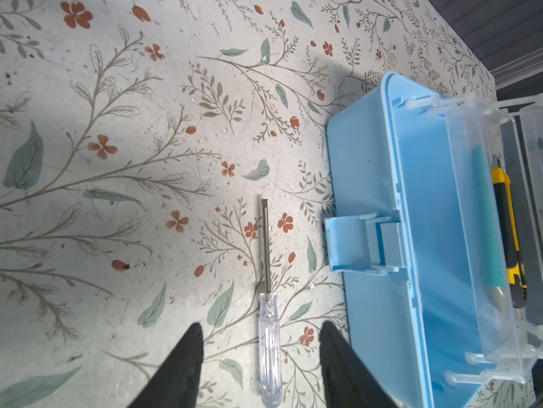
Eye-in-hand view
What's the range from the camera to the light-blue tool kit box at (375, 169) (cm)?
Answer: I'd estimate 19.6 cm.
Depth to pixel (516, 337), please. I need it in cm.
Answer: Maybe 21.6 cm.
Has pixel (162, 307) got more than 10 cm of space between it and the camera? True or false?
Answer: True.
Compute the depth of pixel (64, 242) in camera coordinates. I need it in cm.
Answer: 12.2 cm.
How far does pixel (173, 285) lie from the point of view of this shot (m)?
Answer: The depth is 0.151 m.
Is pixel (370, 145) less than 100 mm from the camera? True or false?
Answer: False.
